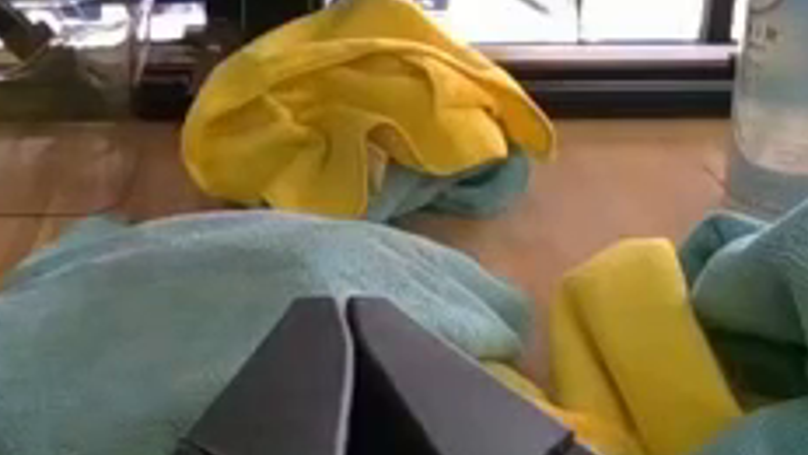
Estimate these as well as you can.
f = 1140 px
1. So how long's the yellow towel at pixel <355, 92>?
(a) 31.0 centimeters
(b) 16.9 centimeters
(b)
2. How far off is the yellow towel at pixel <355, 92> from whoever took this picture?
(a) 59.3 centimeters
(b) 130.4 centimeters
(a)
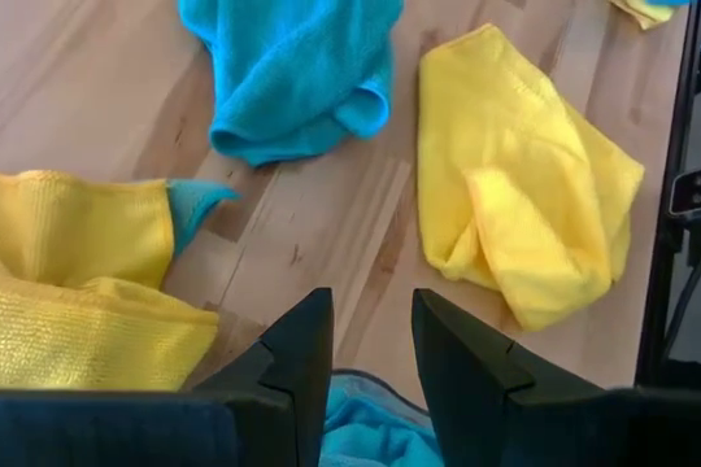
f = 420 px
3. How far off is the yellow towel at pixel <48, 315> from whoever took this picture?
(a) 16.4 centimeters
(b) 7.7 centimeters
(a)
